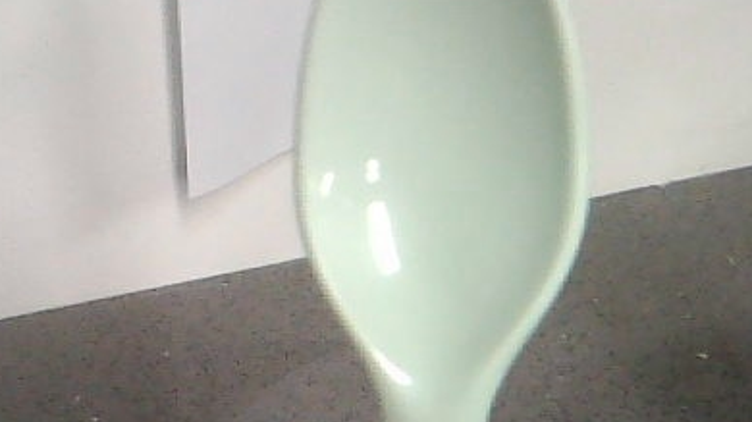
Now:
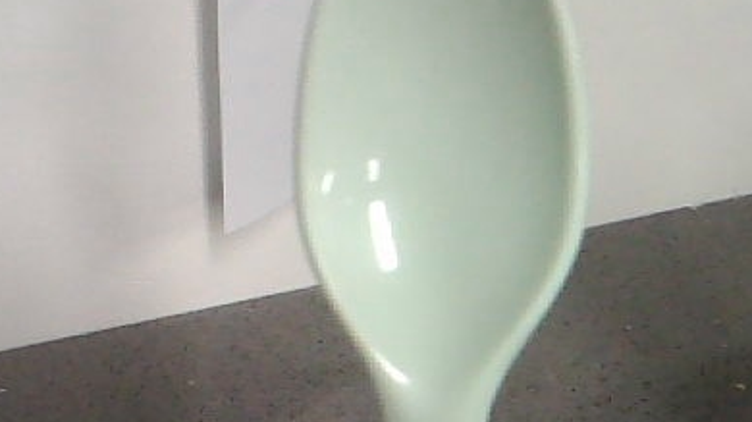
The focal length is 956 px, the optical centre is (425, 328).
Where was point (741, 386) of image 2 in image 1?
[704, 355]
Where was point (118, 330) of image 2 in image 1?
[94, 303]
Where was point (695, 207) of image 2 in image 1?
[662, 185]
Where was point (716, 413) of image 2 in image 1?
[678, 381]
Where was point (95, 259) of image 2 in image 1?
[70, 232]
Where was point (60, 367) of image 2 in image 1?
[37, 338]
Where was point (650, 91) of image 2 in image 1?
[615, 69]
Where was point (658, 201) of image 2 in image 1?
[626, 179]
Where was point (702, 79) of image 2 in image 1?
[666, 58]
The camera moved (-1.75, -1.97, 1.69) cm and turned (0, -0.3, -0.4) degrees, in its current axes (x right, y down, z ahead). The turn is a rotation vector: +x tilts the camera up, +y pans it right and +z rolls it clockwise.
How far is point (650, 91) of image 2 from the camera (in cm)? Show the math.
Same point in image 1: (615, 69)
Lens distortion: small
Corrected for the turn = (615, 69) rotated by (0, 0.3, 0.4) degrees = (622, 70)
Disparity in x = 622 − 650 = -28 px
Pixels from centre = 622 − 425 = 197 px
Depth = (focal length × move right − pixels from centre × move ahead) / disparity = (956 × (-1.75) − 197 × 1.69) / (-28) = (-1673 − 332.93) / (-28) = -2005.93 / (-28) = 71.6 cm
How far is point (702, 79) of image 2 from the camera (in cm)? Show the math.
Same point in image 1: (666, 58)
Lens distortion: small
Corrected for the turn = (666, 58) rotated by (0, 0.3, 0.4) degrees = (673, 59)
Disparity in x = 673 − 702 = -29 px
Pixels from centre = 673 − 425 = 248 px
Depth = (focal length × move right − pixels from centre × move ahead) / disparity = (956 × (-1.75) − 248 × 1.69) / (-29) = (-1673 − 419.12) / (-29) = -2092.12 / (-29) = 72.1 cm
